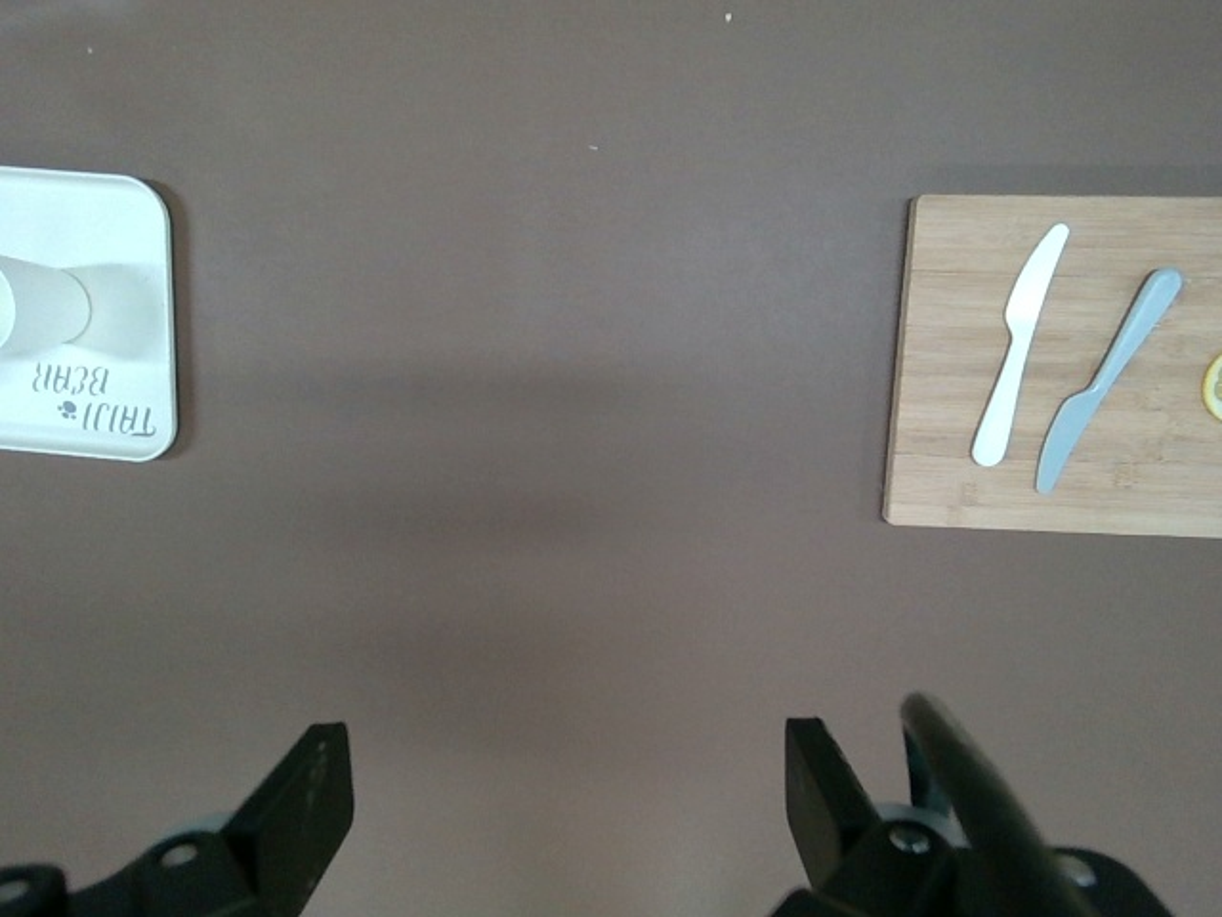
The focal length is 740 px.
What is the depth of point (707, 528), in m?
0.580
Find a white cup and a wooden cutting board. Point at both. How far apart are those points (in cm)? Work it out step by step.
White cup: at (44, 300), depth ~ 53.8 cm
Wooden cutting board: at (1142, 472), depth ~ 53.7 cm
Offset in the image plane ~ 81.7 cm
Depth offset = 53.8 - 53.7 = 0.1 cm
Total distance = sqrt(offset in the image plane**2 + depth offset**2) = sqrt(81.7**2 + 0.1**2) = 81.7 cm
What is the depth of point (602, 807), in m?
0.632
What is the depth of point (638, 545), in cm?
58.7
